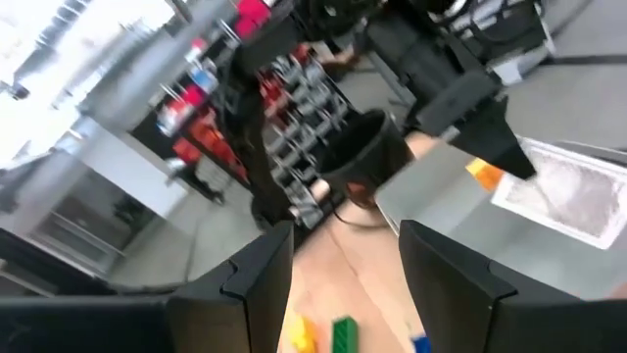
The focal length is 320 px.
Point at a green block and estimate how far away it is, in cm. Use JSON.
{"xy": [345, 325], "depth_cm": 46.5}
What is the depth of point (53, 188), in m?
4.283
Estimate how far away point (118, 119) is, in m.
4.238
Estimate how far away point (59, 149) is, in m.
4.276
